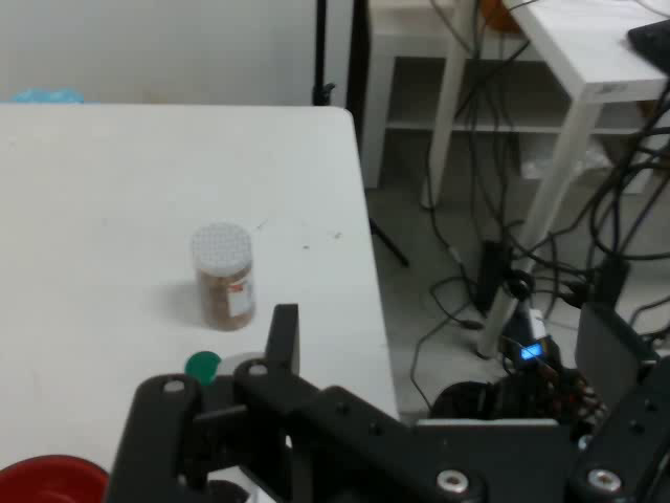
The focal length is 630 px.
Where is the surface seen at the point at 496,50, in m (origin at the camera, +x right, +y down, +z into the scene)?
(0.352, -0.439, 1.398)

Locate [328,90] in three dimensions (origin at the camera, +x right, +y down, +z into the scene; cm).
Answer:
(-1.5, -29.3, 116.0)

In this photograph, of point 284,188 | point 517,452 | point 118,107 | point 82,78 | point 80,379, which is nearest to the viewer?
point 517,452

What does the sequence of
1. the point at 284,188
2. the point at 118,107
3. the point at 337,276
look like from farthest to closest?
1. the point at 118,107
2. the point at 284,188
3. the point at 337,276

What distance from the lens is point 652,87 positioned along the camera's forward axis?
31.87 inches

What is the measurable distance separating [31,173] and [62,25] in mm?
500

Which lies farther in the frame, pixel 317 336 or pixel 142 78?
pixel 142 78

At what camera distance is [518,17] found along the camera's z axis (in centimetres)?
94.4

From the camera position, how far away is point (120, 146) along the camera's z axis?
3.038 ft

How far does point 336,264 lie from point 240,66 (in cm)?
72.3

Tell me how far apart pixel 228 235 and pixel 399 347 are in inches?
31.90

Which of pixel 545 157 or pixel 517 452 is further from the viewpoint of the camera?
pixel 545 157

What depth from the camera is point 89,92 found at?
4.462 ft

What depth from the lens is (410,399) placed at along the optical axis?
1320 millimetres

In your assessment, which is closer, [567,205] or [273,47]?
[273,47]

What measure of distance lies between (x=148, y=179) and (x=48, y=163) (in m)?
0.142

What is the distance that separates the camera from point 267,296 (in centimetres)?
76.9

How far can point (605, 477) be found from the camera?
9.8cm

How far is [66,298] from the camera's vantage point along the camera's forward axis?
750 mm

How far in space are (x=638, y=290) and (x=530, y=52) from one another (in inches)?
25.79

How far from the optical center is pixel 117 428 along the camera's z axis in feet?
2.139

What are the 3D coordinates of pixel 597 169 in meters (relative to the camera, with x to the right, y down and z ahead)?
(0.736, -0.231, 1.800)

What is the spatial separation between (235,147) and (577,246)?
3.438ft
